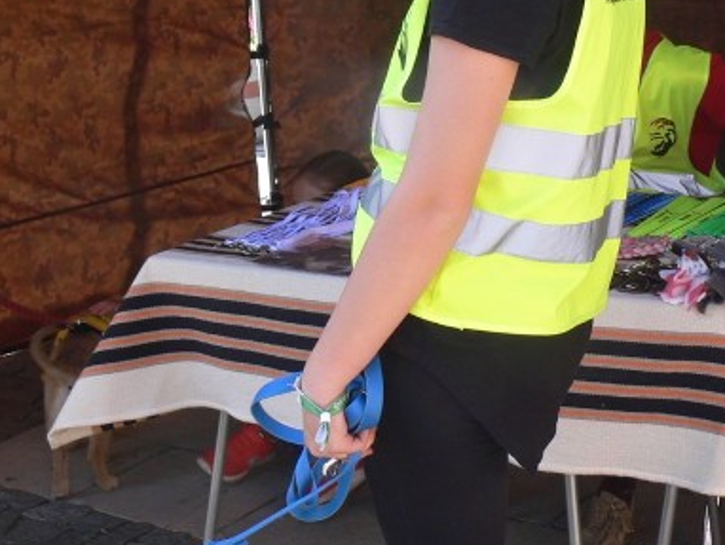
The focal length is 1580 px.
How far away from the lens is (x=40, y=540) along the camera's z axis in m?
4.15

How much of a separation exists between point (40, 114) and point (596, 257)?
3587 mm

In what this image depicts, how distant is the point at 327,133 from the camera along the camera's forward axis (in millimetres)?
6325

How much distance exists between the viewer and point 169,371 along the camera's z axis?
10.9 ft

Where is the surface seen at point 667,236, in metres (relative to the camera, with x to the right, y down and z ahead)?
(0.59, -0.07, 3.07)

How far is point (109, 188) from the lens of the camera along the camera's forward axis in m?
5.77

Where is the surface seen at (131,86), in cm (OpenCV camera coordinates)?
(-84, -68, 576)

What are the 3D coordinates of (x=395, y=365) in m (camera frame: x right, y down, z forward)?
(0.05, 0.13, 2.15)

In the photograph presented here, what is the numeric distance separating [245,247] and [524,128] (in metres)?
1.40

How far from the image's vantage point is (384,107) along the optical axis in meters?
2.10

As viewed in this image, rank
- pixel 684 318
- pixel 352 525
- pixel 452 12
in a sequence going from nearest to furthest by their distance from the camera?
pixel 452 12
pixel 684 318
pixel 352 525

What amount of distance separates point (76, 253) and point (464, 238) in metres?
3.80

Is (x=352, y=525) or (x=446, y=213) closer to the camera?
(x=446, y=213)

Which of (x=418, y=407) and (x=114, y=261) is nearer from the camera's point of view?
(x=418, y=407)

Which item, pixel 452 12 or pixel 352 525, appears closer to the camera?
pixel 452 12

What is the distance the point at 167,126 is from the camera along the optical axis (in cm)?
595

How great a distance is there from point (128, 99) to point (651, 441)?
3347 millimetres

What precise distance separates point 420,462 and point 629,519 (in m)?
1.80

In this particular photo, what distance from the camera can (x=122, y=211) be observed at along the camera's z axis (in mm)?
5845

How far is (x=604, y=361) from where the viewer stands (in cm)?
288

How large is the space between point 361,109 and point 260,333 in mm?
3267

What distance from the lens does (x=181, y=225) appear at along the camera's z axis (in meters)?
6.13

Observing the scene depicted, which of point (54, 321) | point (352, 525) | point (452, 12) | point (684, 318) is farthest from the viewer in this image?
point (54, 321)
